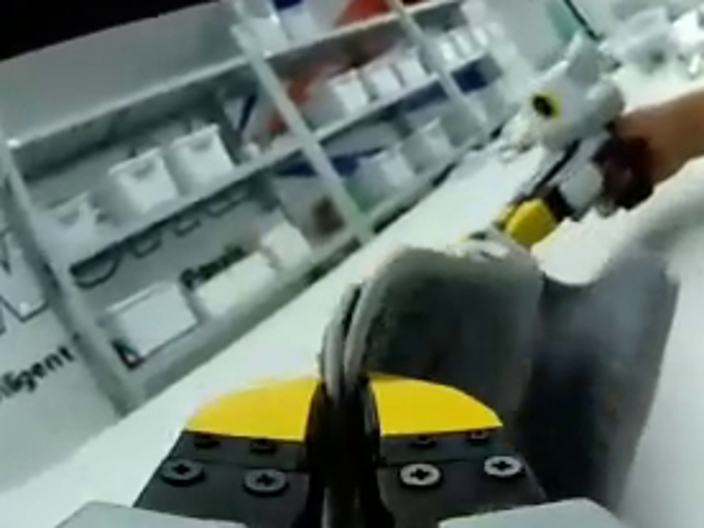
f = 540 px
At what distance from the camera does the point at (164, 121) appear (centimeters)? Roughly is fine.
It's about 293 centimeters away.
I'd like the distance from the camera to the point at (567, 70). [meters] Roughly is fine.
Depth: 0.38 meters.
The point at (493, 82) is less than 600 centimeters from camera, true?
Yes.
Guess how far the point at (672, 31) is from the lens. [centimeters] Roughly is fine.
It's roughly 106 centimeters from the lens.
